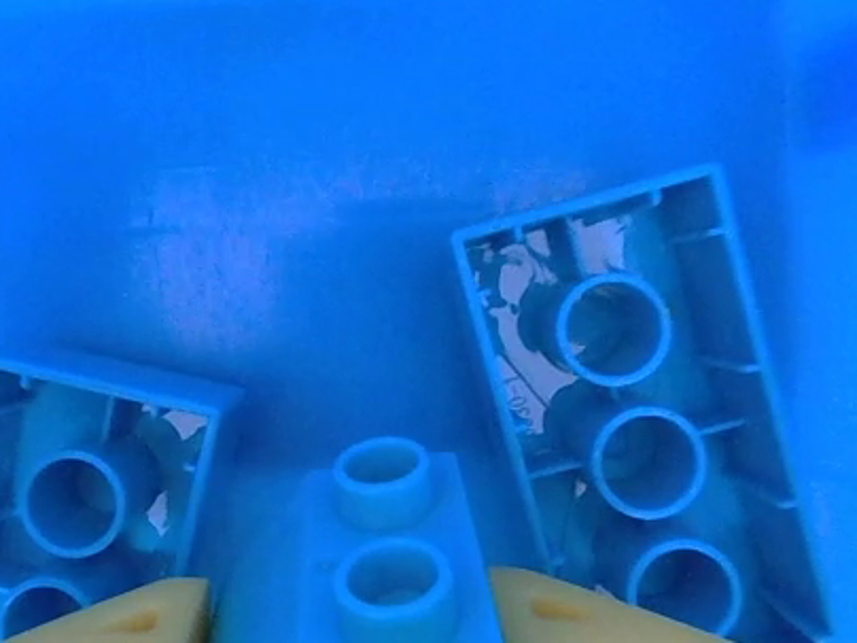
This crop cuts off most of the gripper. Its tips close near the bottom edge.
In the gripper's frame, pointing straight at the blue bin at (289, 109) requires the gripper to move up.
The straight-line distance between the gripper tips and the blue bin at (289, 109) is 8 cm.
